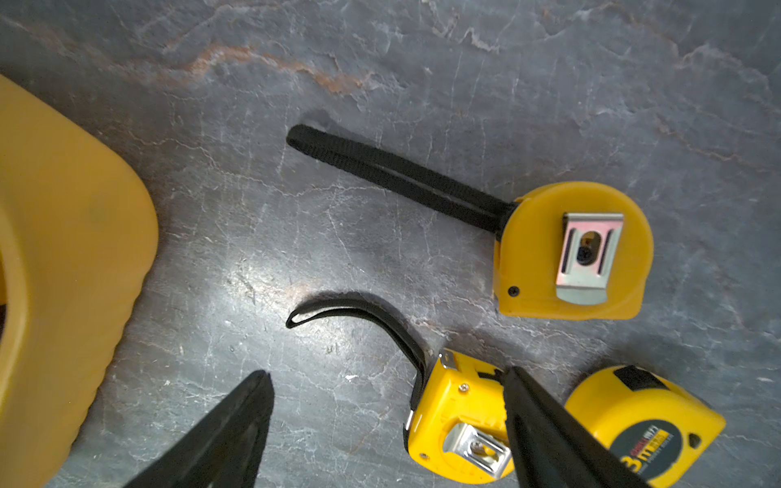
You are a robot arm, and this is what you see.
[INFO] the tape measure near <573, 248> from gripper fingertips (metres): 0.09
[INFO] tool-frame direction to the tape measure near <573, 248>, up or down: up
